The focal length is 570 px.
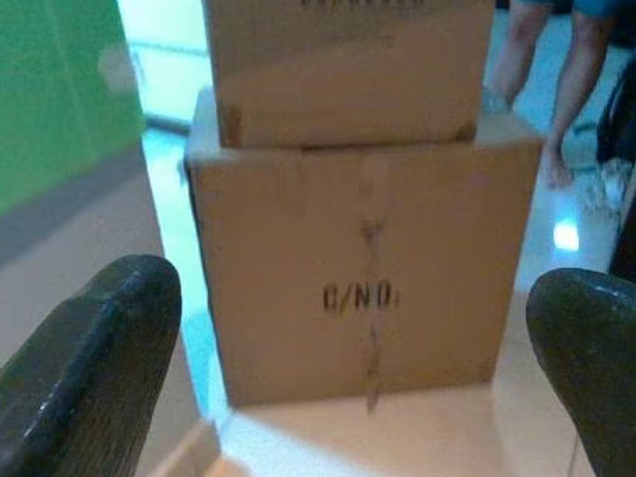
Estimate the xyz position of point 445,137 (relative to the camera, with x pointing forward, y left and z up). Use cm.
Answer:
(75.9, -17.0, 13.5)

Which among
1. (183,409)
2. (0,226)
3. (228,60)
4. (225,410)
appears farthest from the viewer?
(225,410)

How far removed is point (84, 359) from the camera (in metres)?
0.067

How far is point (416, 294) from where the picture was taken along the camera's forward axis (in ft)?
2.873

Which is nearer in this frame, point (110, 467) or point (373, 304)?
point (110, 467)

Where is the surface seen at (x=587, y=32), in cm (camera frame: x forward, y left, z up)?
(142.2, -67.9, 51.8)

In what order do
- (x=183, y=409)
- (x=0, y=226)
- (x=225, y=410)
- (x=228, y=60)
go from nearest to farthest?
(x=0, y=226), (x=228, y=60), (x=183, y=409), (x=225, y=410)

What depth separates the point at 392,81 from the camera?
70.7 centimetres

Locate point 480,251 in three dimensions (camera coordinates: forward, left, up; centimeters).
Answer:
(84.1, -24.0, -2.0)

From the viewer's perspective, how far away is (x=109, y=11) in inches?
20.87

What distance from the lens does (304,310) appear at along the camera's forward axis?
88.4cm

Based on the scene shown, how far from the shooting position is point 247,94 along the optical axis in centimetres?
71.2

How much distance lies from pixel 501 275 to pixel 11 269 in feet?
2.169

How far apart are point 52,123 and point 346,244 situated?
43.2 centimetres

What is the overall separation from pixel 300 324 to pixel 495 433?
1.211 ft

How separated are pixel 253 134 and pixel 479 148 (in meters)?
0.301

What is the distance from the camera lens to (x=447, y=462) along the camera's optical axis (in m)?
0.896

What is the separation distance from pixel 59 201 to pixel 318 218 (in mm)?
349

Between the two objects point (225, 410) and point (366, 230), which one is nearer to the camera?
point (366, 230)

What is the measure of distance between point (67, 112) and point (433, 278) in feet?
1.827

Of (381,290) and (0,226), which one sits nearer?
(0,226)

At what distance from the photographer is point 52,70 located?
49.2cm

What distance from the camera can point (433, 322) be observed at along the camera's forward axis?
0.912 meters
